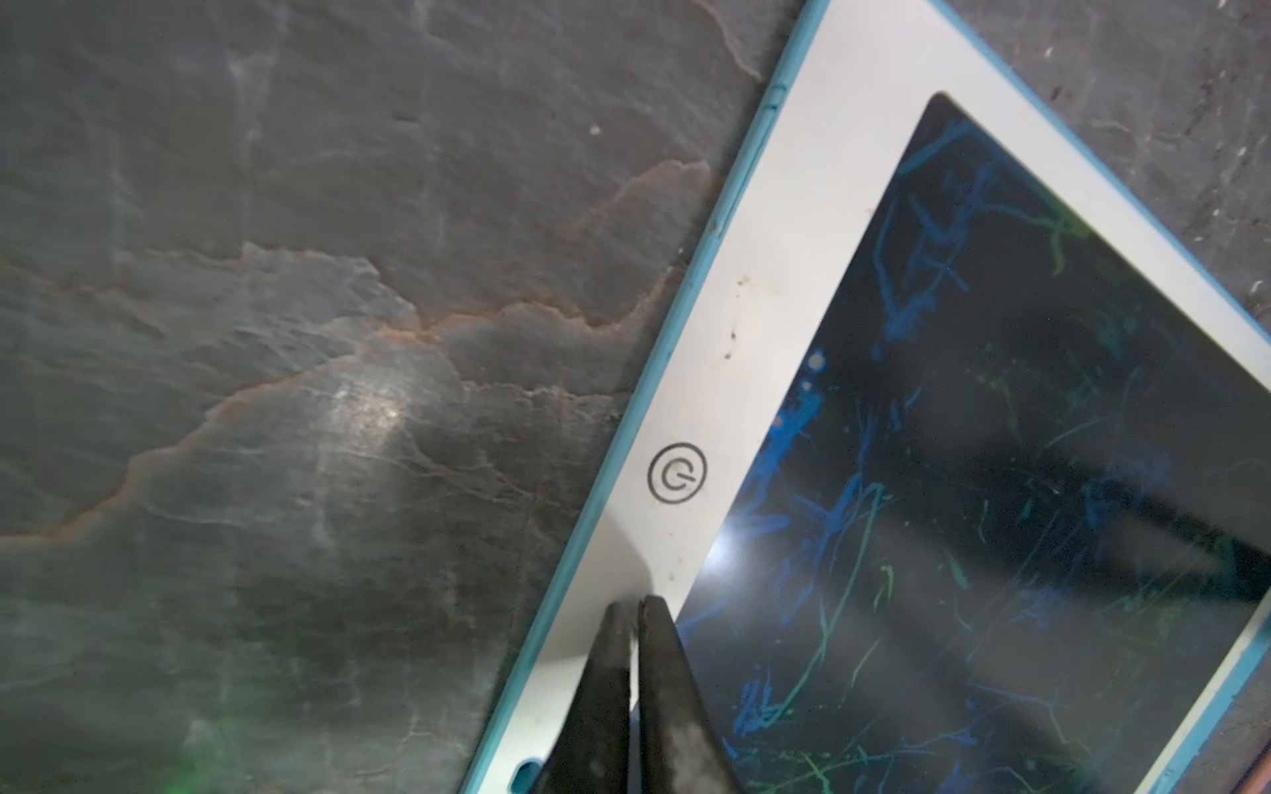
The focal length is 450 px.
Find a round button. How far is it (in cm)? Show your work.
Position in the image: (677, 470)
Endpoints: (648, 487), (705, 459)
Size in pixels = √((705 − 648)² + (487 − 459)²) = 64 px
Real size ≈ 1.3 cm
Distance from the camera = focal length × real size / size in pixels = 450 × 1.3 / 64 = 9.1 cm
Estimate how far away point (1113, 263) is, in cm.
10.8
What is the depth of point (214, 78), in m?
0.06
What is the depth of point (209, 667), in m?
0.08
